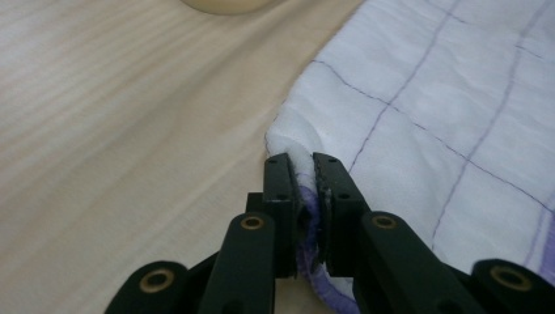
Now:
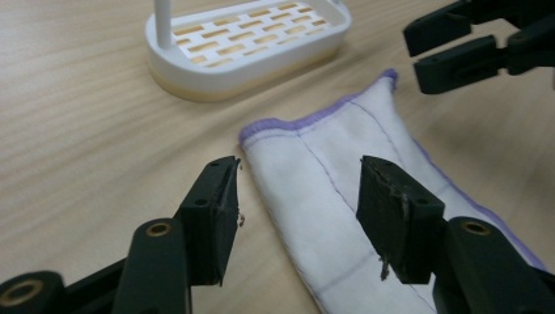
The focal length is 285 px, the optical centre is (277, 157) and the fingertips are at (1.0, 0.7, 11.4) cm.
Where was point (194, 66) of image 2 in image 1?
out of view
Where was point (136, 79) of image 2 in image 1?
[165, 3]
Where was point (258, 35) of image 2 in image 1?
out of view
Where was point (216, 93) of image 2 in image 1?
[248, 2]
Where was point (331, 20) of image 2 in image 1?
out of view
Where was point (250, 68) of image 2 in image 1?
out of view
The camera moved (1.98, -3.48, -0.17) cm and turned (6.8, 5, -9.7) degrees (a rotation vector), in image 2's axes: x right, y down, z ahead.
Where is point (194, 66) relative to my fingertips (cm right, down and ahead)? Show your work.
Same point in image 1: out of view, so can't triangulate
Estimated depth: about 15.8 cm
Right of the camera = (x - centre x) * depth / focal length = (194 - 277) * 15.8 / 285 = -4.6 cm
Down from the camera = (y - centre y) * depth / focal length = (66 - 157) * 15.8 / 285 = -5.0 cm
Offset = (right, down, depth) - fingertips = (-4.6, -5.0, 15.8) - (1.0, 0.7, 11.4) = (-5.6, -5.7, 4.4) cm
Between the fingers? no
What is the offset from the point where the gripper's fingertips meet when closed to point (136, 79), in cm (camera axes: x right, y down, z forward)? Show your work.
Same point in image 1: (165, 3)
Lens distortion: small
Corrected for the turn = (165, 3) rotated by (-6.8, -5, 9.7) degrees = (167, 22)
Disparity in y = 22 - 79 = -57 px
Pixels from centre = 22 - 157 = -135 px
Depth = (focal length * move down - pixels from centre * move ahead) / disparity = (285 * (-3.48) - (-135) * (-0.17)) / (-57) = (-991.8 - 22.95) / (-57) = -1014.75 / (-57) = 17.8 cm
Right of the camera = (x - centre x) * depth / focal length = (136 - 277) * 17.8 / 285 = -8.8 cm
Down from the camera = (y - centre y) * depth / focal length = (79 - 157) * 17.8 / 285 = -4.9 cm
Offset = (right, down, depth) - fingertips = (-8.8, -4.9, 17.8) - (1.0, 0.7, 11.4) = (-9.8, -5.6, 6.4) cm
Between the fingers? no
